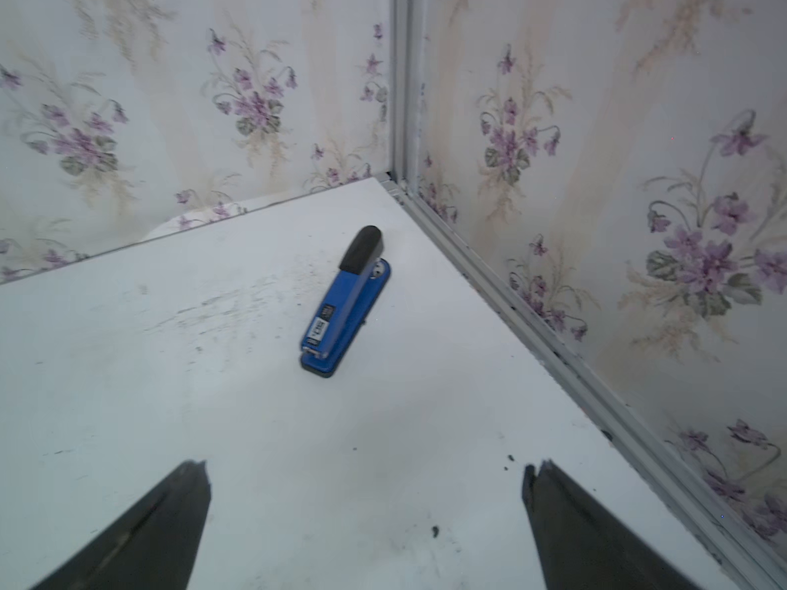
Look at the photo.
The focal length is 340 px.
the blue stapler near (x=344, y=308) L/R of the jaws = left
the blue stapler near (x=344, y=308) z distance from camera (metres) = 0.326
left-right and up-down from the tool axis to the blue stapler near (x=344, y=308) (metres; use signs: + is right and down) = -0.015, 0.073
